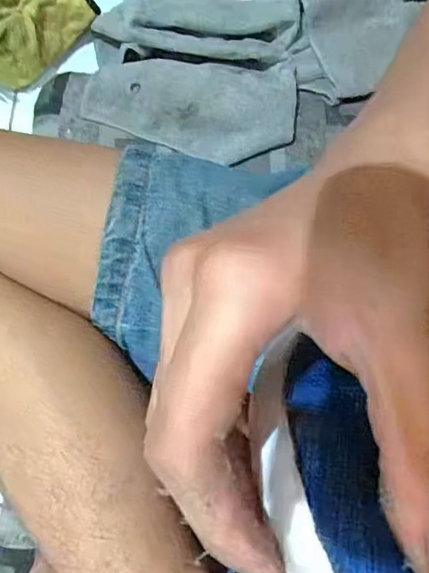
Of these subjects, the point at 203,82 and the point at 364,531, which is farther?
the point at 203,82

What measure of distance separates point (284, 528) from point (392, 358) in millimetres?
54

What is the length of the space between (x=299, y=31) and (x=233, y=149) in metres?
0.155

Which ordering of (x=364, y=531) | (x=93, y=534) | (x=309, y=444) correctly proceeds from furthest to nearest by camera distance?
1. (x=93, y=534)
2. (x=309, y=444)
3. (x=364, y=531)

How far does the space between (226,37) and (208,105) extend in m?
0.090

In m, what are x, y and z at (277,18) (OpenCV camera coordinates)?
(0.066, -0.278, 0.525)

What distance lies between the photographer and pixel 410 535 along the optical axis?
127mm

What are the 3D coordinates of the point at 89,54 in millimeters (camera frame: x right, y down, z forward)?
(-137, -254, 549)

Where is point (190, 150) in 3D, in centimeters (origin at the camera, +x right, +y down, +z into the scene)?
(-2.4, -13.4, 50.0)

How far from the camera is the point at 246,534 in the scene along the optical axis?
5.09 inches

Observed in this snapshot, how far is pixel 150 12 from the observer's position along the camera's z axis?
50.3cm

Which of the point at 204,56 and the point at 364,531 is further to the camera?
the point at 204,56

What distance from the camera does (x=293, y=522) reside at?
139mm

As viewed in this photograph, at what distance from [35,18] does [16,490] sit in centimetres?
44.6

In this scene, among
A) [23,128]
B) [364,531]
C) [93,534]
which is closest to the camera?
[364,531]

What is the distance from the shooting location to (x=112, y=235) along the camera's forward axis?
0.320 m

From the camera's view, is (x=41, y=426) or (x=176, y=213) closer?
(x=41, y=426)

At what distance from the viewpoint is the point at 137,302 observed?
0.333 m

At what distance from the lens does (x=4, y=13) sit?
484 mm

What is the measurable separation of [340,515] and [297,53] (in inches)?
20.24

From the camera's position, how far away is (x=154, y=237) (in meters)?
0.328

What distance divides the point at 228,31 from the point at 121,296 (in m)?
0.343

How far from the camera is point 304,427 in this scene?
0.520ft
